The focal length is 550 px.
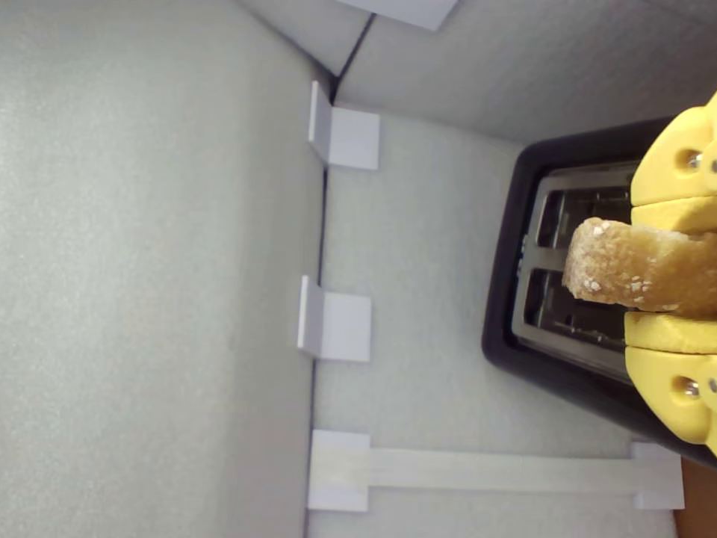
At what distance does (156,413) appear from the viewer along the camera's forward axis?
1.225 ft

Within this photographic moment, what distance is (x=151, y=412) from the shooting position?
370 mm

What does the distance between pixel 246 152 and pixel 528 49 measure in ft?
1.061

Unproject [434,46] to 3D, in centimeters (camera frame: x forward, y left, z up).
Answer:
(60.1, -8.0, 23.6)

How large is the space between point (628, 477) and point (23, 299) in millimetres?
660

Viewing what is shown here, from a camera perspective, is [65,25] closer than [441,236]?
Yes

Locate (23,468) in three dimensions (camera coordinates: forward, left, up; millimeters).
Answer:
(302, 189, -113)

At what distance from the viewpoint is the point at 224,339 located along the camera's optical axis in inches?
16.97

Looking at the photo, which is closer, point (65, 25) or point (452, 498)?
point (65, 25)

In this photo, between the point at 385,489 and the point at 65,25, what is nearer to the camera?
the point at 65,25

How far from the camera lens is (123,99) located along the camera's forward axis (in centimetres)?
40.7

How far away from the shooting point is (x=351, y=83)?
0.657m

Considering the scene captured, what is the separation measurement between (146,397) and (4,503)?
3.96 inches

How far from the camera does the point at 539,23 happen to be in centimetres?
56.6

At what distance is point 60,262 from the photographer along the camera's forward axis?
13.59 inches

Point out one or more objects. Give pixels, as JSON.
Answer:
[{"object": "bread", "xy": [674, 272]}]

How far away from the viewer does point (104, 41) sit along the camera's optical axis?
408 mm

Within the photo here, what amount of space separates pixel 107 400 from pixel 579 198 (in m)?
0.435
